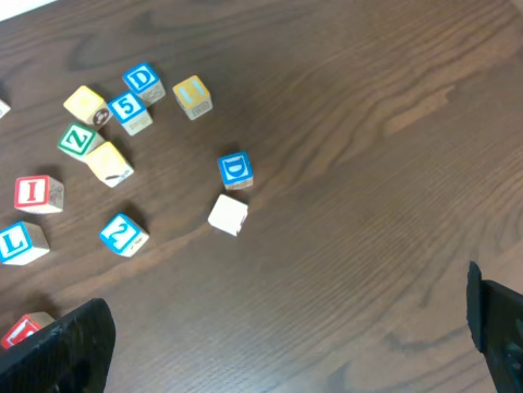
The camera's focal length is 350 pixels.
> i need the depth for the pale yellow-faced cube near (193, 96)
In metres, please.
0.390
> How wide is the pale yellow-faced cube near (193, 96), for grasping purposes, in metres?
0.035
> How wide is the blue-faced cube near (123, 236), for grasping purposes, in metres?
0.039
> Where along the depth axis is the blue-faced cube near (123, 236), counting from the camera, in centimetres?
34.3
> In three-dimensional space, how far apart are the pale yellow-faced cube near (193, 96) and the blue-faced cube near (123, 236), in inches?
6.5
